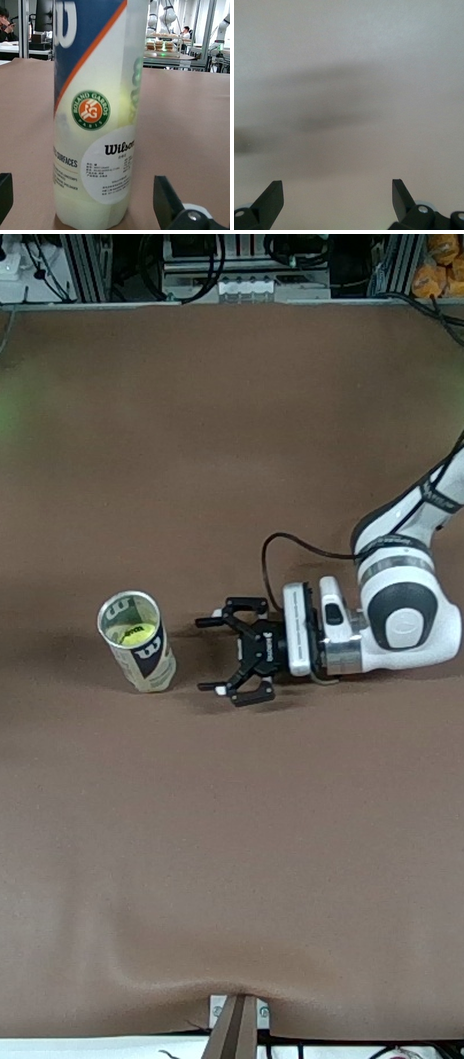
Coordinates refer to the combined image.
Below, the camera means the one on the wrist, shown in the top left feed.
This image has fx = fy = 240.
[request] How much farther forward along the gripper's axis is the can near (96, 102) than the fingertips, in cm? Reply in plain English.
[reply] Along where the gripper points, the separation between its tips and the can near (96, 102) is 1.7 centimeters.
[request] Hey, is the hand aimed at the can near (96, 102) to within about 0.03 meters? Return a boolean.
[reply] False
